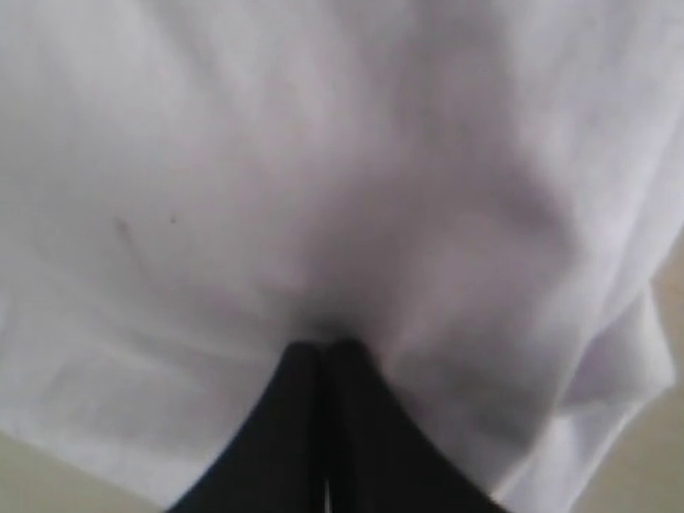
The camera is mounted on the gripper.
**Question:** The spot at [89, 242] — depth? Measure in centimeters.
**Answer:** 13.1 centimeters.

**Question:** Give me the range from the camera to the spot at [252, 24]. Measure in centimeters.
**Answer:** 10.5 centimeters.

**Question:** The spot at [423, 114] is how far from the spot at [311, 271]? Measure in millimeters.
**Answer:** 33 millimeters.

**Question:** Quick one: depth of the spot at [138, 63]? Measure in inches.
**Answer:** 4.5 inches.

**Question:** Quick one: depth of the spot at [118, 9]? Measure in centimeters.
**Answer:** 11.2 centimeters.

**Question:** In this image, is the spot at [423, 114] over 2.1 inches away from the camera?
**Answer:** Yes.

